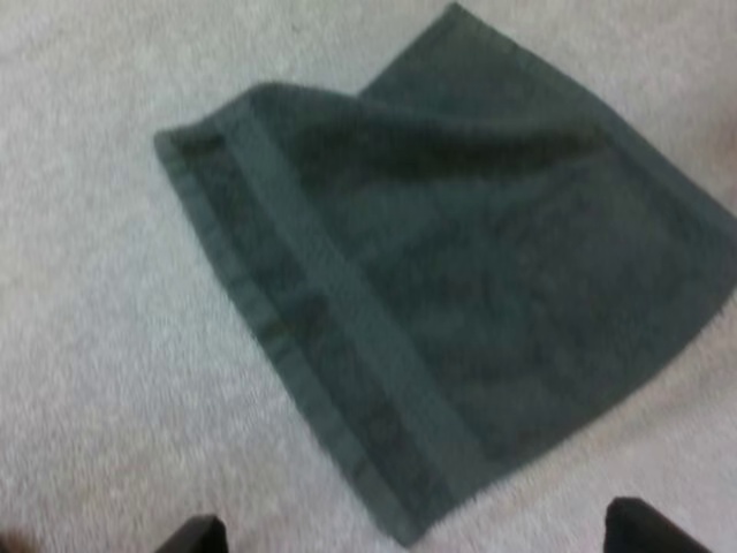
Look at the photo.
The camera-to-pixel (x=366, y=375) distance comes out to 15.4 in.
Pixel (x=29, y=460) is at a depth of 14.0 in.
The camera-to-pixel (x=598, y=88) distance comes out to 18.8 in.
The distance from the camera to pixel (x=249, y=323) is 15.4 in.
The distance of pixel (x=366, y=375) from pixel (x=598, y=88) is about 10.1 in.
